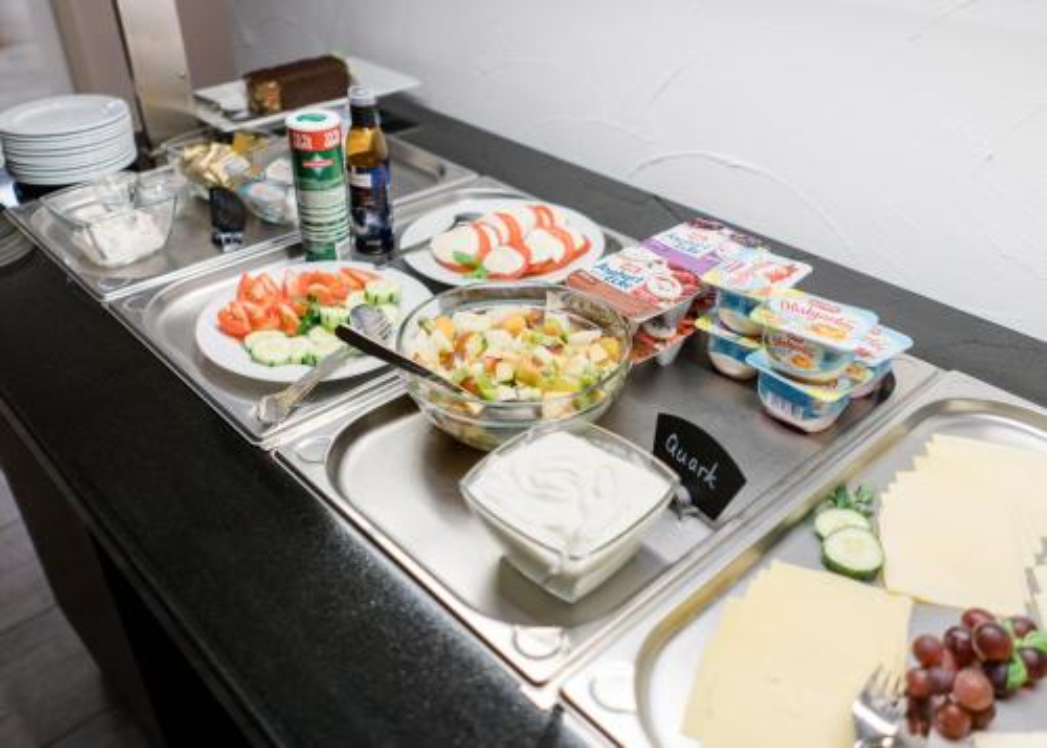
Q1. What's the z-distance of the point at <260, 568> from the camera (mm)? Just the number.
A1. 1037

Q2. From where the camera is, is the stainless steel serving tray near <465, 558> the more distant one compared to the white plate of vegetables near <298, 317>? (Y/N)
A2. N

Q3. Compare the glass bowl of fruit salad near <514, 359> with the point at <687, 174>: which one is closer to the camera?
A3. glass bowl of fruit salad near <514, 359>

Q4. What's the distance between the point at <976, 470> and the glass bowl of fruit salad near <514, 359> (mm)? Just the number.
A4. 391

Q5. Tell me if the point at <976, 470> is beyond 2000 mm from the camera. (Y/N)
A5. N

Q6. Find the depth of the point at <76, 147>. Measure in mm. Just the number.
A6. 1565

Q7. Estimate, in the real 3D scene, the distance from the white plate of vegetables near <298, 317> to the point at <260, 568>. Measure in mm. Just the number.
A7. 327

